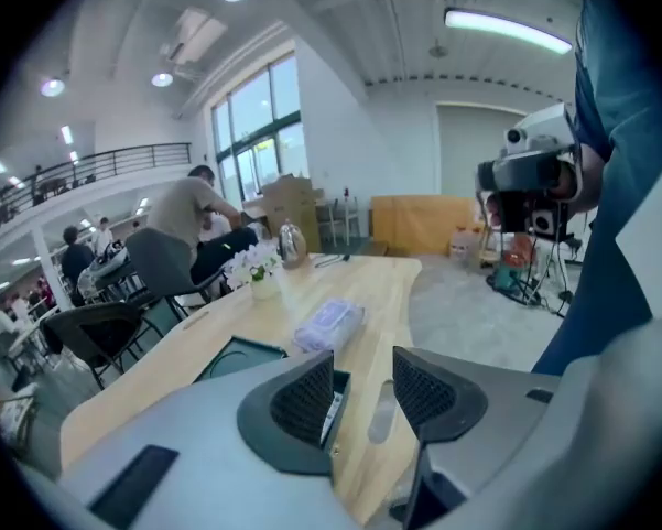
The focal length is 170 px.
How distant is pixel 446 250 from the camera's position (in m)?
2.35

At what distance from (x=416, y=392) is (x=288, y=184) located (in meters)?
2.18

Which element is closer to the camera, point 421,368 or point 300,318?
point 421,368

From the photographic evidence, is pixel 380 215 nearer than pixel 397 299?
No

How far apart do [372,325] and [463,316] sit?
1401 millimetres

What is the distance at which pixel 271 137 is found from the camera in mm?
3212

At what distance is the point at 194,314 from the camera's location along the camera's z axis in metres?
0.57

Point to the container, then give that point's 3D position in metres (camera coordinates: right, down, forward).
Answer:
(240,360), at (-0.181, 0.190, 0.284)

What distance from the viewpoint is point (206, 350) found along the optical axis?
39.0 cm

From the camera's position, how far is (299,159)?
3213 mm

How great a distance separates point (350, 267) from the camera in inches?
30.77

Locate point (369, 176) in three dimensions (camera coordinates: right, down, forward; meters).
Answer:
(0.651, -1.522, 2.642)

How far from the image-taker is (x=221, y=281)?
1.35m

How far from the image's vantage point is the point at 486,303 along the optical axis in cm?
128.1

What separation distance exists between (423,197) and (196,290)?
9.650 feet

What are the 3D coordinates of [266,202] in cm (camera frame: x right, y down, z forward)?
(-91.2, -88.0, 219.4)

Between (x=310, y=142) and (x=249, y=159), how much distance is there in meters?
1.97

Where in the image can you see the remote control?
[334, 410]

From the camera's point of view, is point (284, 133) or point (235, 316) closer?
point (235, 316)
